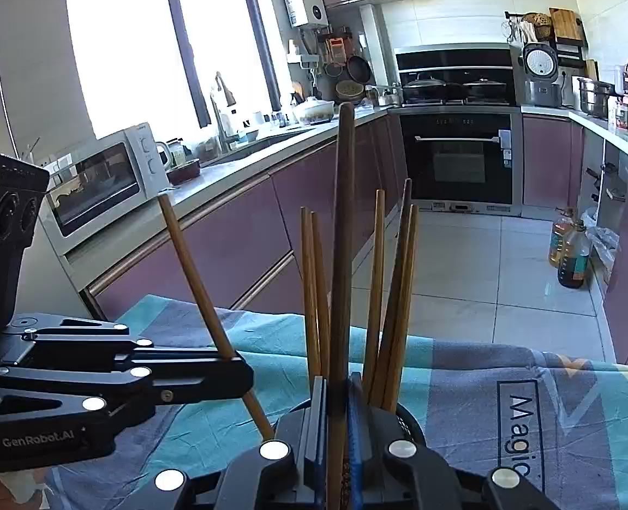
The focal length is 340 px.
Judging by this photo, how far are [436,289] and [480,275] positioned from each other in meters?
0.262

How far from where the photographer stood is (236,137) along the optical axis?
1611 millimetres

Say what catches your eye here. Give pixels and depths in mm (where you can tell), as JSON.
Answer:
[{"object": "oven", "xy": [460, 156], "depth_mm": 2030}, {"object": "dark brown chopstick", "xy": [344, 232]}]

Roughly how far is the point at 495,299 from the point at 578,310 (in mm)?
422

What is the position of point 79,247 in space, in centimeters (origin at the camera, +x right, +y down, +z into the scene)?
(-64.0, -4.6, 75.7)

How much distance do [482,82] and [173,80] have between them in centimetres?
189.9

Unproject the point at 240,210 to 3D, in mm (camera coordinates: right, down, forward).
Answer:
(-224, -140, 1012)

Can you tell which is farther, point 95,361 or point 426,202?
point 426,202

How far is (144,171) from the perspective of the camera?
875 mm

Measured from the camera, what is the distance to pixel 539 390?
0.224 meters

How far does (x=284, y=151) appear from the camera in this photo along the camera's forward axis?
46.95 inches

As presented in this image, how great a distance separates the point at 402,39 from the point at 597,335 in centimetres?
243.2

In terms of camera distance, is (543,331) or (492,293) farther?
(492,293)

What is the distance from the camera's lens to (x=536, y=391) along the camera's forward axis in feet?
0.736

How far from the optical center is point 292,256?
125.6 cm

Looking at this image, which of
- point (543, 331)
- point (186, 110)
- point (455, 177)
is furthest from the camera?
point (455, 177)

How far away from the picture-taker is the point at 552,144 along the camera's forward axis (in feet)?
5.338

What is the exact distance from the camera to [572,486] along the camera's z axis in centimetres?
14.2
